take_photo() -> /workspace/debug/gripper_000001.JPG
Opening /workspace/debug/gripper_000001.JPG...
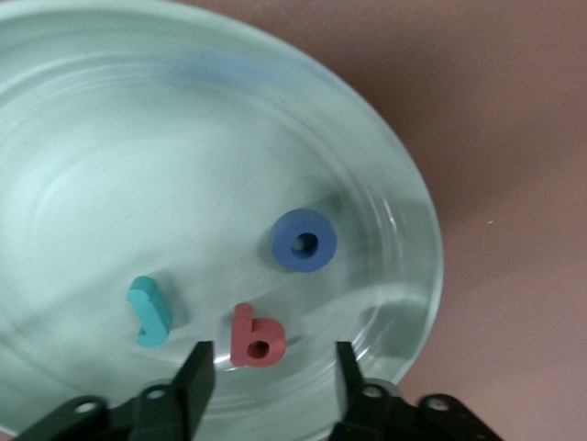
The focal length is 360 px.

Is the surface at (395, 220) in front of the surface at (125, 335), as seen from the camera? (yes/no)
yes
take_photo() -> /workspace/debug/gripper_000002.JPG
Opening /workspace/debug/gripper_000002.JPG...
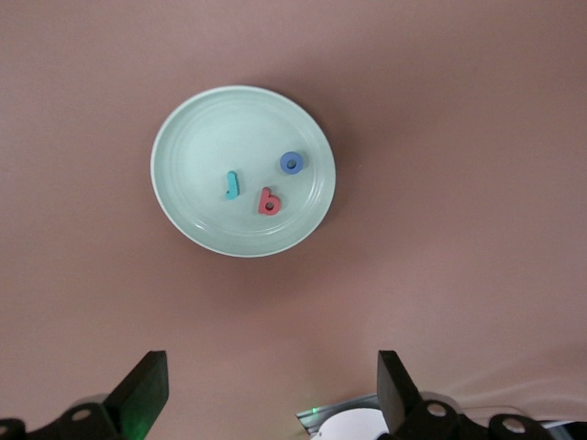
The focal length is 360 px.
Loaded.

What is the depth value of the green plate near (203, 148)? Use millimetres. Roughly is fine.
387
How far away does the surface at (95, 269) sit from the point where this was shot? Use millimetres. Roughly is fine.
457
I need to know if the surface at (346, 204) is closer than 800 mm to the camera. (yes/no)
yes
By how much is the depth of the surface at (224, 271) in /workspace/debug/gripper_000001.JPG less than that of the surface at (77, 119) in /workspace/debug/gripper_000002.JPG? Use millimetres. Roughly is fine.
221
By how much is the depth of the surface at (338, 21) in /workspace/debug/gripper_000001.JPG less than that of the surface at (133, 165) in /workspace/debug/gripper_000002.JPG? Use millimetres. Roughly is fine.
286
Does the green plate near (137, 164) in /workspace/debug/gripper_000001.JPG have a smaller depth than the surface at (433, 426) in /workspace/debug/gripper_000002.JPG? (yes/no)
no
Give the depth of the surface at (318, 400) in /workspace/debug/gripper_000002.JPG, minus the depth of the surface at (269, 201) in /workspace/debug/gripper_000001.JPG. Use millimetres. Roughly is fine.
485
